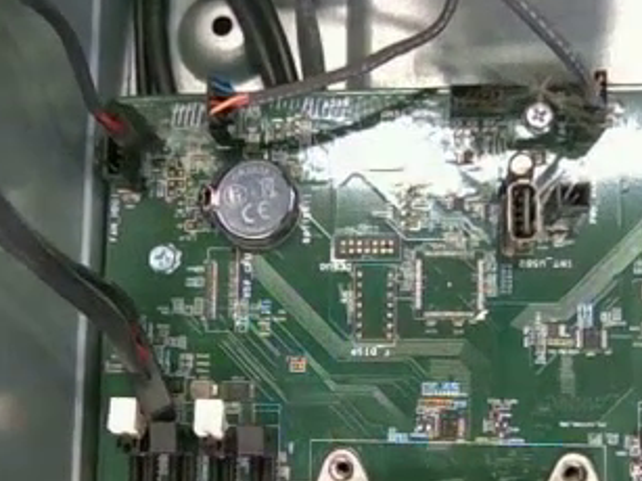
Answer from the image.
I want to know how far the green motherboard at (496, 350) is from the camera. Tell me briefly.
Looks like 0.201 m.
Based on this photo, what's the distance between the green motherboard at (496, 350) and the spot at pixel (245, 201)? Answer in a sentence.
That's roughly 0.071 m.
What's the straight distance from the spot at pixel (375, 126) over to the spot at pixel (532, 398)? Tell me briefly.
roughly 0.077 m
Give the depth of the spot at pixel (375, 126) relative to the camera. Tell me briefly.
About 0.210 m.
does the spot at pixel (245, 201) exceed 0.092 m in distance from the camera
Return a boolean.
True
